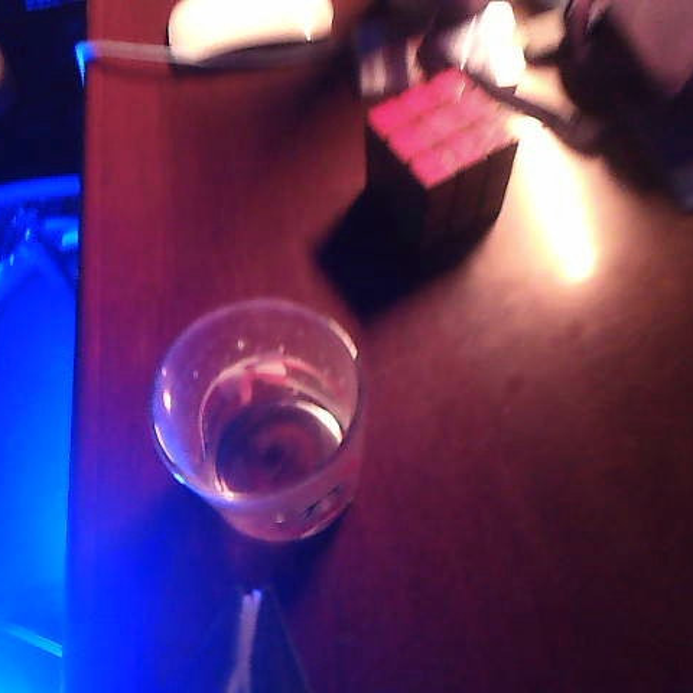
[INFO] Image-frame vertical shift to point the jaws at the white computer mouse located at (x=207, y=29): up
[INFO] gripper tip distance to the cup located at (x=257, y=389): 8.3 inches
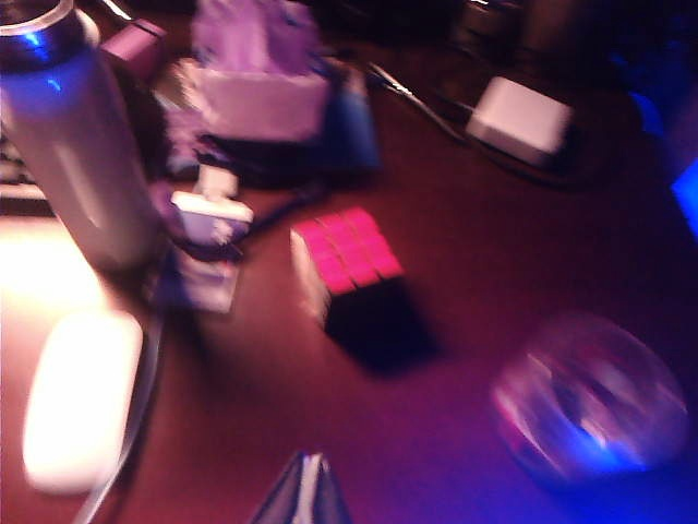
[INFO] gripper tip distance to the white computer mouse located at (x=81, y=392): 11.1 inches
